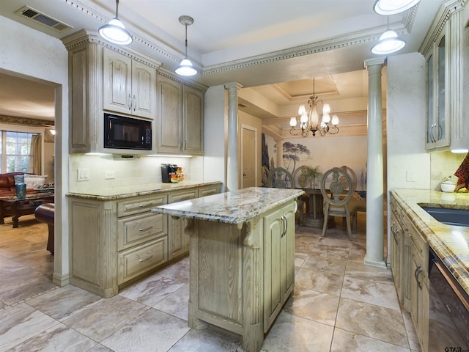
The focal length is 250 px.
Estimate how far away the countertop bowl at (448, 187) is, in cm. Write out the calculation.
Opposite edges: (440, 187), (455, 187)
Real size ≈ 14.6 cm
Size in the image = 455 − 440 = 15 px
Depth = focal length × real size / size in the image = 250 × 14.6 / 15 = 243.3 cm
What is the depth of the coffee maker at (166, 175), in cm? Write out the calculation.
Opposite edges: (169, 163), (169, 182)
Real size ≈ 27.7 cm
Size in the image = 182 − 163 = 19 px
Depth = focal length × real size / size in the image = 250 × 27.7 / 19 = 364.5 cm
